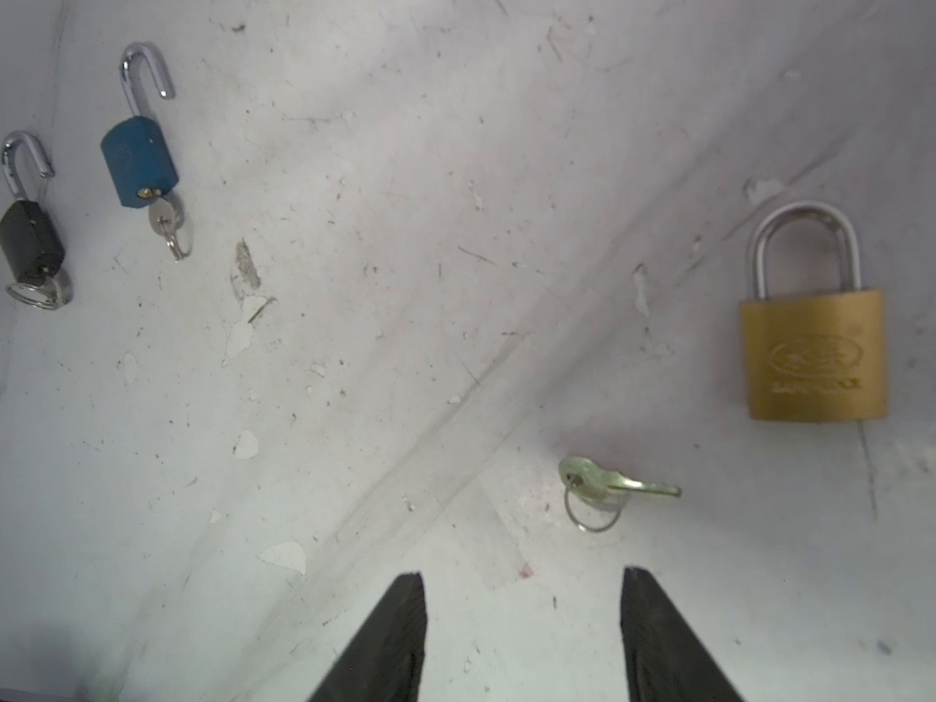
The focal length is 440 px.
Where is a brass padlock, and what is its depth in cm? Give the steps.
Position in the image: (815, 346)
Edge pixels: (806, 201), (817, 421)
Span in the image = sqrt((817 - 806)^2 + (421 - 201)^2) = 220 px
True span ≈ 4.3 cm
Distance from the camera = focal length * true span / span in the image = 440 * 4.3 / 220 = 8.6 cm
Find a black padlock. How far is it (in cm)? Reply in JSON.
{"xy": [29, 243], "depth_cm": 21.3}
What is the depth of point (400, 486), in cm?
15.2
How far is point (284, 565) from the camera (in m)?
0.185
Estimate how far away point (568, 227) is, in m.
0.115
